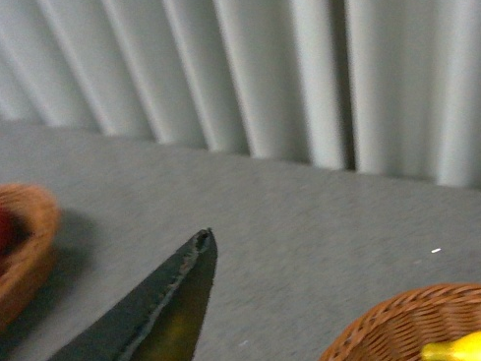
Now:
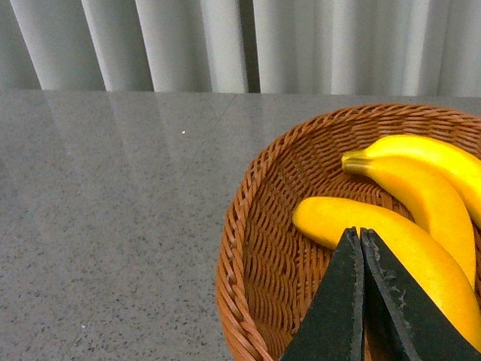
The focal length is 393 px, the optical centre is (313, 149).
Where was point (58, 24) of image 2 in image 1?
[170, 86]
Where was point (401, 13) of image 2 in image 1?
out of view
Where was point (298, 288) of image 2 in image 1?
out of view
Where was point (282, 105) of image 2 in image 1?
[379, 198]
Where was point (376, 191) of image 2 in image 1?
out of view
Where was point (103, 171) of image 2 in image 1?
hidden
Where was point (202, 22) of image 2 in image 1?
[301, 91]
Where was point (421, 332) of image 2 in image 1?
on the gripper
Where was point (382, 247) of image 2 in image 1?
on the gripper
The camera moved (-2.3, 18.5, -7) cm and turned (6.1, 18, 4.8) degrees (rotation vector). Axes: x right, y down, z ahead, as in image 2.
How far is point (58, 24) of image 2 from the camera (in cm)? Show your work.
Same point in image 1: (170, 86)
Lens distortion: small
With the camera's turn undone = (170, 86) rotated by (-6.1, -18, -4.8) degrees = (5, 141)
Shift in y = 141 - 24 = 117 px
Pixels from centre = 141 - 149 = -8 px
Depth = (focal length × move down - pixels from centre × move ahead) / shift = (393 × 18.5 - (-8) × (-7)) / 117 = (7270.5 - 56) / 117 = 7214.5 / 117 = 61.7 cm
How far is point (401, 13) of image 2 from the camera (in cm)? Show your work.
Same point in image 1: out of view, so can't triangulate
Depth by eye ≈ 57.8 cm
